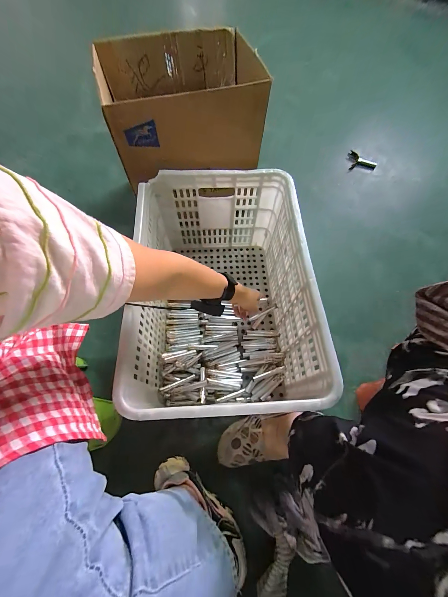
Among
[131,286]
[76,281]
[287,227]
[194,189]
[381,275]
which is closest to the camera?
[76,281]

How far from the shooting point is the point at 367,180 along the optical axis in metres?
0.954

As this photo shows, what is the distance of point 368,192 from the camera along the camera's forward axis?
918mm

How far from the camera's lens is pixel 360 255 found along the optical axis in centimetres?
81.5

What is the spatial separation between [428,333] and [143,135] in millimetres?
683

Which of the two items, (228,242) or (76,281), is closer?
(76,281)

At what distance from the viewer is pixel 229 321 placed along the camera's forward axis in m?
0.696

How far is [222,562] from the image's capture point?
1.143 ft

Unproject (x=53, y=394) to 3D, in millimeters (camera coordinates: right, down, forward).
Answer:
(-206, 115, 292)

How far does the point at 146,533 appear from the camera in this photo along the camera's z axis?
0.740 ft

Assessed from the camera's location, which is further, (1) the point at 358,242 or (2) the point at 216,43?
(1) the point at 358,242

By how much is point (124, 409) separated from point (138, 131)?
58.6 cm

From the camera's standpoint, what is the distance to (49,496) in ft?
0.649

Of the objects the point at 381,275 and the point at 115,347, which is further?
the point at 381,275

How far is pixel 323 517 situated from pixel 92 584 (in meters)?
0.190

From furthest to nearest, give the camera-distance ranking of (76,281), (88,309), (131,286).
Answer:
1. (131,286)
2. (88,309)
3. (76,281)

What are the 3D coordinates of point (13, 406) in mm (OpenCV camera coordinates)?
(-222, 114, 256)

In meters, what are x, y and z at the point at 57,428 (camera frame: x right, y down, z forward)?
(-0.176, 0.138, 0.256)

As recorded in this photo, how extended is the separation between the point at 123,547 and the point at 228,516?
15.23 inches

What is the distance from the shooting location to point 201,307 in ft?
1.676

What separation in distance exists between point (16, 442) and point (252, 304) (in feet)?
1.455

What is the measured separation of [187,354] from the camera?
2.025 feet

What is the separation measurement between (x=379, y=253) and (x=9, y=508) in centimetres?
98.2
